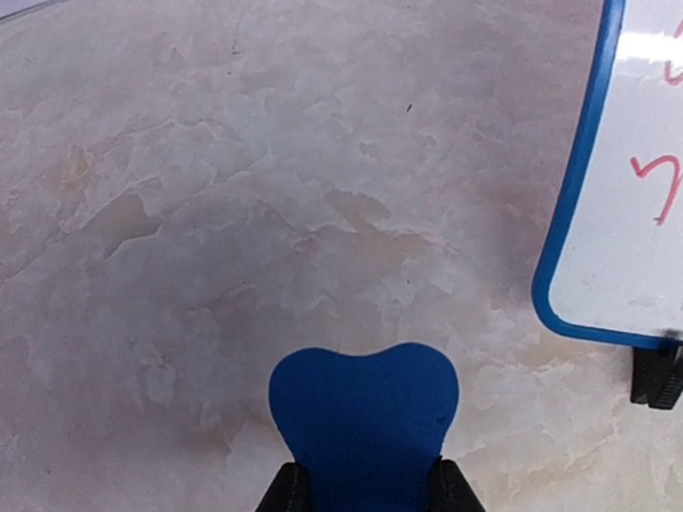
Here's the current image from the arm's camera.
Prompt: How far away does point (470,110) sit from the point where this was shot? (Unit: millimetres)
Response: 224 mm.

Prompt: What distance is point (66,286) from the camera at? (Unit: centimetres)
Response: 19.6 cm.

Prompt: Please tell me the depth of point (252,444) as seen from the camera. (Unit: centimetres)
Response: 17.2 cm.

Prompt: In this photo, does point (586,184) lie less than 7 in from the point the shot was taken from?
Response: Yes.

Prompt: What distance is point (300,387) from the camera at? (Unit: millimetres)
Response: 94 mm.

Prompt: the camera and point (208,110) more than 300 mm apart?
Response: No.

